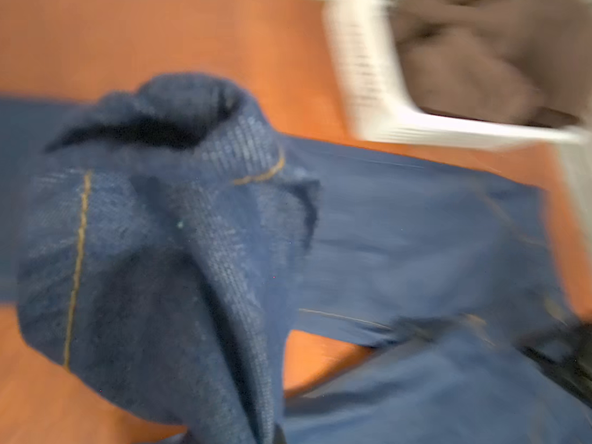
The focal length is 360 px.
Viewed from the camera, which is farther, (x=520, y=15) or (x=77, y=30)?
(x=520, y=15)

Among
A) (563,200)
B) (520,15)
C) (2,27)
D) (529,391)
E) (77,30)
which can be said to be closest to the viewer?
(2,27)

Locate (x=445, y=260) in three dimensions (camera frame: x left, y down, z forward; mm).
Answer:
(-201, 52, 521)

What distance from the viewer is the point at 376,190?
1.624ft

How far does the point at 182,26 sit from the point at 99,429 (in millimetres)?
401

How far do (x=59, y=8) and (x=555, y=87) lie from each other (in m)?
0.644

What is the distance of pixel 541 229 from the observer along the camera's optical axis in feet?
2.184

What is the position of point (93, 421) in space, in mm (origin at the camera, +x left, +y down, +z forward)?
(166, 151, 273)

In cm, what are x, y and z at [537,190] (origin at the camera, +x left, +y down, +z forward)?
(-41.8, -5.0, 68.7)

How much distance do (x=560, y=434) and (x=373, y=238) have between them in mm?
372

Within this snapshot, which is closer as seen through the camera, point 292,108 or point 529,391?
point 292,108

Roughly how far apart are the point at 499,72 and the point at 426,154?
13.2 centimetres

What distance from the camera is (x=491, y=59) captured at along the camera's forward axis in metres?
0.482

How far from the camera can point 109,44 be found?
1.208 feet

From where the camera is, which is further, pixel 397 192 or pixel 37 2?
pixel 397 192

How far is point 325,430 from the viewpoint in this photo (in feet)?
1.145

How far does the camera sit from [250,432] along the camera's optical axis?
8.0 centimetres

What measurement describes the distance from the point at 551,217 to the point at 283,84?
545mm

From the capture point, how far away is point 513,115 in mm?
503

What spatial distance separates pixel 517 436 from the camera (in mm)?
483

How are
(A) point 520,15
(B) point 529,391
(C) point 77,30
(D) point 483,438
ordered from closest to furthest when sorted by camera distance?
(C) point 77,30
(D) point 483,438
(B) point 529,391
(A) point 520,15

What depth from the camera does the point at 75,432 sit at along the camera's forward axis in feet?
0.869

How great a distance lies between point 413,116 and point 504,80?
0.520ft
